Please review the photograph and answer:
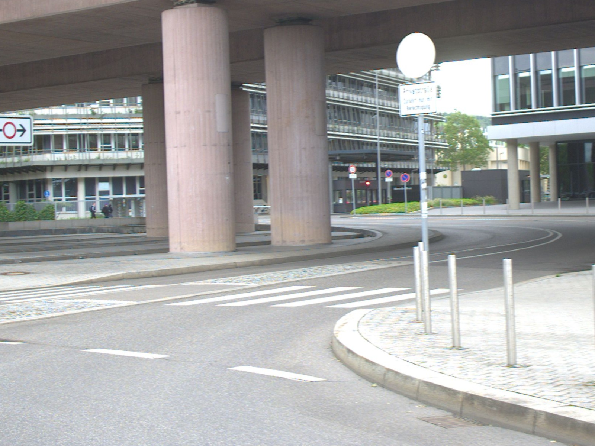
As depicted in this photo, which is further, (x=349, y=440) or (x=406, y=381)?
(x=406, y=381)

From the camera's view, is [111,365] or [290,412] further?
[111,365]

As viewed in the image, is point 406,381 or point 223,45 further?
point 223,45

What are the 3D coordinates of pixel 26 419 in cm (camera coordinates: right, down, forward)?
(-212, 154, 1000)

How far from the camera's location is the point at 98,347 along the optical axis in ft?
53.0

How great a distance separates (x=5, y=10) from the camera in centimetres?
4317

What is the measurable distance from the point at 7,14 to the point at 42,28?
1.34 metres

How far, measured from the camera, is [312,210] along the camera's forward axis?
41.5 meters

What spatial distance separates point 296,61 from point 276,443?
110 ft

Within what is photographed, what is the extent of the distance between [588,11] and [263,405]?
126ft

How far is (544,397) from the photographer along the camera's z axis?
9383 mm

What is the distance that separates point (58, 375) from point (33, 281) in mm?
17647

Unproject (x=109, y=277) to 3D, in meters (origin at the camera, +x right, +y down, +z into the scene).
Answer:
(-4.47, 1.30, 30.33)

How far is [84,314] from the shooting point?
20574mm

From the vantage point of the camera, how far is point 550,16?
1850 inches

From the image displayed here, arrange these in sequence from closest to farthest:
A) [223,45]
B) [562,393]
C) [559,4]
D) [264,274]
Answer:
[562,393]
[264,274]
[223,45]
[559,4]

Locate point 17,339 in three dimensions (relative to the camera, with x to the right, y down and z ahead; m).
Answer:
(-3.83, 1.59, 17.45)

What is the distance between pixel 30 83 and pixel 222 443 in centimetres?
5950

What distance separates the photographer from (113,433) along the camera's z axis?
9.37 meters

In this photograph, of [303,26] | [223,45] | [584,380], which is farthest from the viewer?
[303,26]

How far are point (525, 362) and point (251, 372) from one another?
2.98 m

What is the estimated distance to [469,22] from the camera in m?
49.2

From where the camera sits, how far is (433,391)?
10.1 meters
